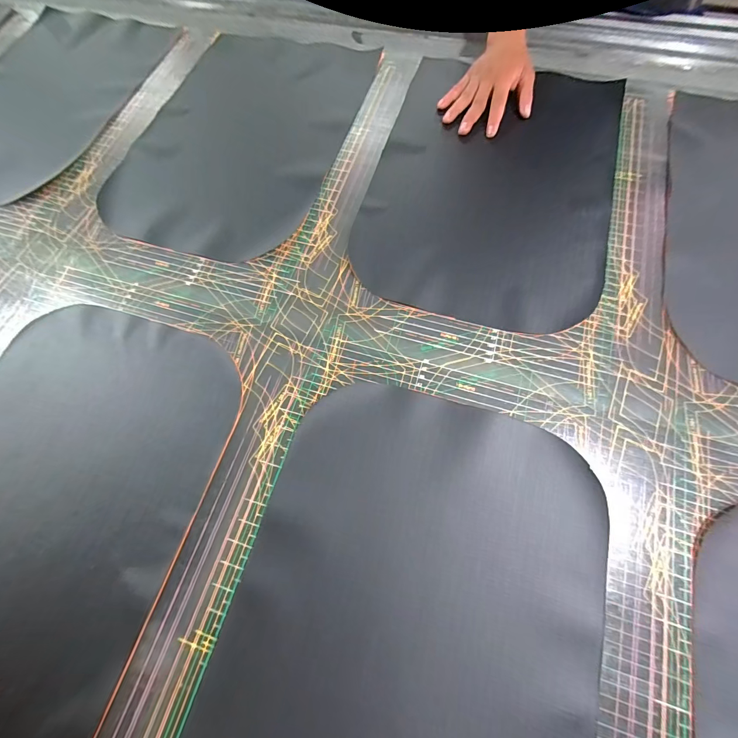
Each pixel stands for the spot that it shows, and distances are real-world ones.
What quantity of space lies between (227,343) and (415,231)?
0.927 ft

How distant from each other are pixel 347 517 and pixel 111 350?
34.8 centimetres

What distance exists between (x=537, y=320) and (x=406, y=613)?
343 millimetres

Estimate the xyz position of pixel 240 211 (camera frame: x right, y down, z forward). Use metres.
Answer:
(-0.186, -0.227, 0.505)

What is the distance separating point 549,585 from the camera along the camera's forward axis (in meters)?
0.325

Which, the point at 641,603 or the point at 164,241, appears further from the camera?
the point at 164,241

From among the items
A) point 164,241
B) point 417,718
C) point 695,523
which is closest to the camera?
point 417,718

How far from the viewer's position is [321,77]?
61.7cm

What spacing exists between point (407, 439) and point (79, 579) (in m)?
0.362

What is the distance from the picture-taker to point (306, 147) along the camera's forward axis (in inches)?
22.75

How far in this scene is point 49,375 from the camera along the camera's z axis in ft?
1.392

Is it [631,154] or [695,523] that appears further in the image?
[631,154]

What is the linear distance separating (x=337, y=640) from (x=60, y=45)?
3.313 ft

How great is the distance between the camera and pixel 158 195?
0.504m

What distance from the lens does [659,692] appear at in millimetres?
293

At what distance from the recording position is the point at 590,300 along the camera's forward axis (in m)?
0.419

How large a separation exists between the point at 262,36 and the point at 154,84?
0.216 m

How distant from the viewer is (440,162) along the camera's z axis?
0.505 meters

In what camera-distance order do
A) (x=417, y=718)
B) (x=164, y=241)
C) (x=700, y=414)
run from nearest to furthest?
(x=417, y=718), (x=700, y=414), (x=164, y=241)

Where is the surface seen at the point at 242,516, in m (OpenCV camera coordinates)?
(-0.130, 0.151, 0.360)

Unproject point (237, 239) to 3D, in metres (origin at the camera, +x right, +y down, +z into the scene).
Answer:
(-0.180, -0.178, 0.481)

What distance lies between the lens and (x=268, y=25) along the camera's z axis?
64.5cm

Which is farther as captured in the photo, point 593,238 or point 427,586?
point 593,238
